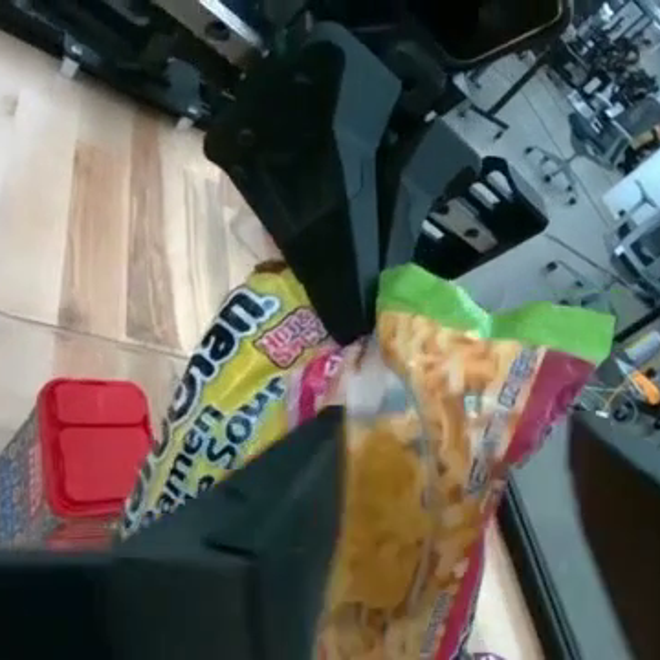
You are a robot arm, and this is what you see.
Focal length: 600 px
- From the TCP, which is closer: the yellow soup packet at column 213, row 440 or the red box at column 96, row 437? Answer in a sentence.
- The yellow soup packet, it's closer.
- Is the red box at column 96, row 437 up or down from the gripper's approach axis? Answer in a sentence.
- It's down in the gripper's frame.
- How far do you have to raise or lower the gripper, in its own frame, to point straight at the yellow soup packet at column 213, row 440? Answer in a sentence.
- Shift 2.3 cm down.
